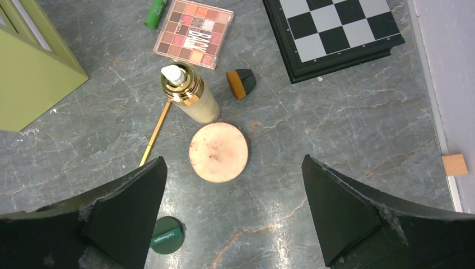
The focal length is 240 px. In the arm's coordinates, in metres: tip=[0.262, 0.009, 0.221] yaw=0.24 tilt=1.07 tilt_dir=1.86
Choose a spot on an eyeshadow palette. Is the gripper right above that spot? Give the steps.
Eyeshadow palette: pixel (196, 23)
Going straight down, the gripper lands at: (248, 172)
Gap right in the image ≈ -0.080 m
Gap up in the image ≈ 0.239 m
Image right, in the arm's axes = (cos(yaw), sin(yaw)) = (cos(0.24), sin(0.24)) = (0.971, 0.238)
Image up, in the arm's axes = (-sin(yaw), cos(yaw)) = (-0.238, 0.971)
Move = gap right * image right + gap up * image up = -0.080 * (0.971, 0.238) + 0.239 * (-0.238, 0.971) = (-0.135, 0.213) m
Target = tip + move = (0.262, 0.009) + (-0.135, 0.213) = (0.127, 0.222) m
Length of the move = sqrt((-0.135)^2 + 0.213^2) = 0.252 m
Lined up (within 0.02 m)? 0.252 >= 0.02, so no
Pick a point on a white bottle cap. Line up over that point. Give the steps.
White bottle cap: pixel (172, 72)
Going straight down, the gripper lands at: (248, 172)
Gap right in the image ≈ -0.062 m
Gap up in the image ≈ 0.087 m
Image right, in the arm's axes = (cos(yaw), sin(yaw)) = (cos(0.24), sin(0.24)) = (0.971, 0.238)
Image up, in the arm's axes = (-sin(yaw), cos(yaw)) = (-0.238, 0.971)
Move = gap right * image right + gap up * image up = -0.062 * (0.971, 0.238) + 0.087 * (-0.238, 0.971) = (-0.081, 0.070) m
Target = tip + move = (0.262, 0.009) + (-0.081, 0.070) = (0.181, 0.079) m
Length of the move = sqrt((-0.081)^2 + 0.070^2) = 0.107 m
Lined up already (within 0.02 m)? 0.107 >= 0.02, so no
